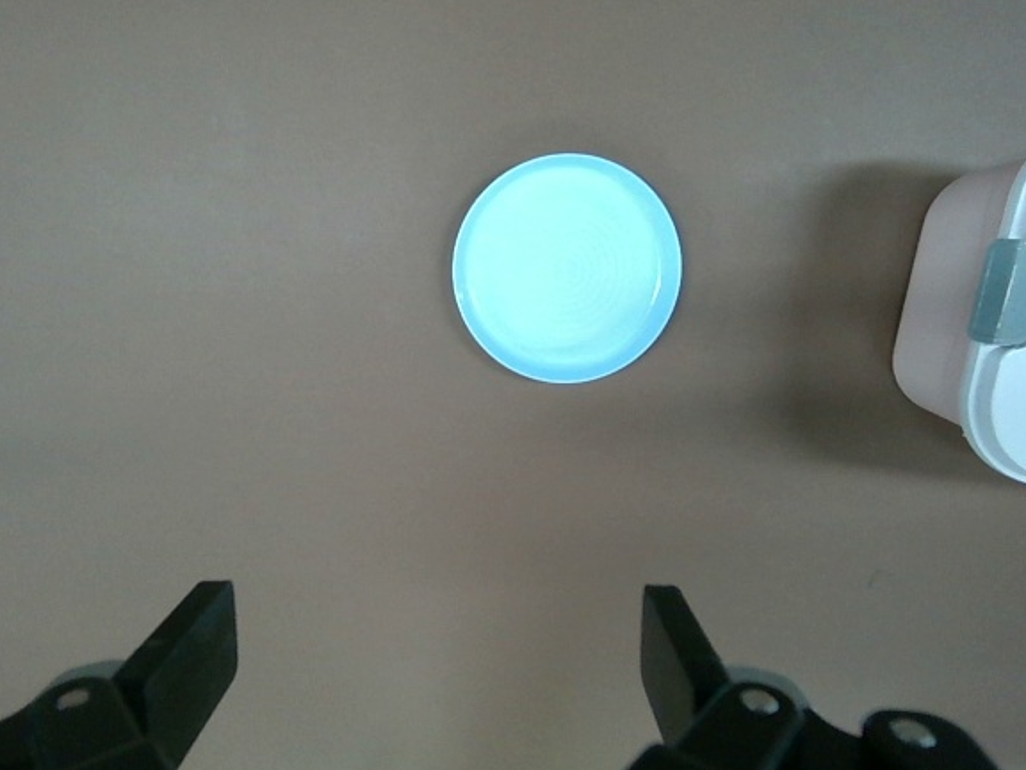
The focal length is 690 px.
**Depth to the blue plate, please. Answer in cm. Leave out the unit.**
57.7

**For a two-finger grasp, how wide is the blue plate in cm? Leave out the unit.**
18.7

